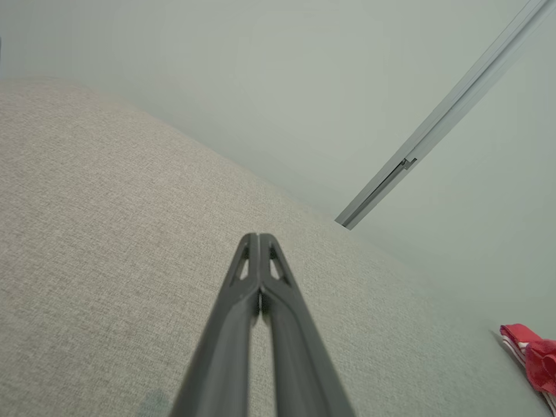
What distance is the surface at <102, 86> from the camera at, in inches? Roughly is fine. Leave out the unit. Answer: 23
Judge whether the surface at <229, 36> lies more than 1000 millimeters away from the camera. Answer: no
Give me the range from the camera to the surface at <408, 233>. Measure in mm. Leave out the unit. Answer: 810
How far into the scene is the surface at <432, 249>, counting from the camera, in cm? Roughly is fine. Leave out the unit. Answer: 83
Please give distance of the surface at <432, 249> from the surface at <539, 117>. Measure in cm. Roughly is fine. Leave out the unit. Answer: 40
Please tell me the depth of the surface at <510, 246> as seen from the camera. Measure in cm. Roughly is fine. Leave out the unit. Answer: 80
